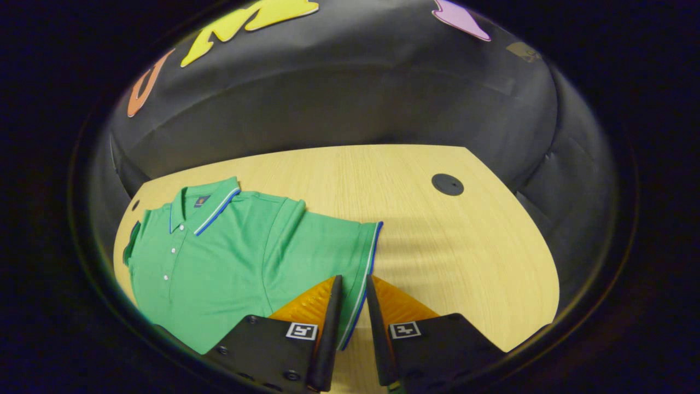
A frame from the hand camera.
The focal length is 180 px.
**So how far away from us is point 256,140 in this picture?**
0.325 m.

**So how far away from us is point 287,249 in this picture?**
0.177 m.

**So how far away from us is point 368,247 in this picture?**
0.174 m.

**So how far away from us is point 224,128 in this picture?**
0.279 m.

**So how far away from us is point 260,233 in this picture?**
0.189 m.

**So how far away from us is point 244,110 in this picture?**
0.260 m.

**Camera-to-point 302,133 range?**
0.330 m.

